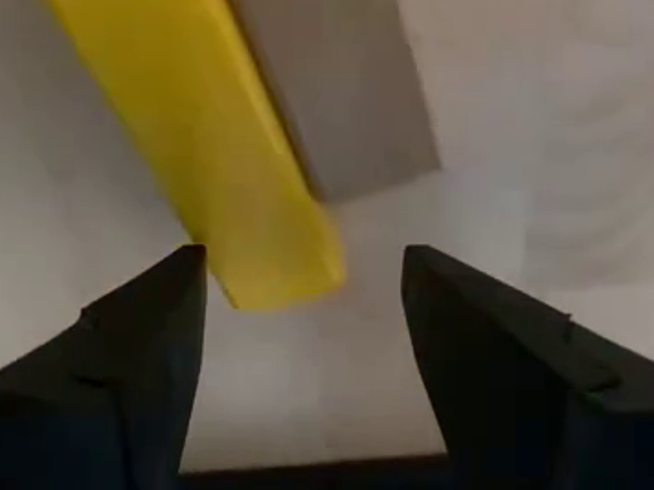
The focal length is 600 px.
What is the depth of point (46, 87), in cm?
10.5
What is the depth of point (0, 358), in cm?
14.5
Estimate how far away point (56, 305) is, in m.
0.135
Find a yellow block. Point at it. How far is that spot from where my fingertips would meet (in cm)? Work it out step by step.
Where the fingertips would meet: pixel (313, 267), depth ≈ 10.9 cm
Yellow block: pixel (188, 94), depth ≈ 8.7 cm
Forward = object depth - fingertip depth = 8.7 - 10.9 = -2.2 cm
Right of the fingertips ≈ -2.0 cm
Down from the fingertips ≈ -2.9 cm
Straight-line distance = √(forward² + right² + down²) = √((-2.2)² + (-2.0)² + (-2.9)²) = 4.2 cm
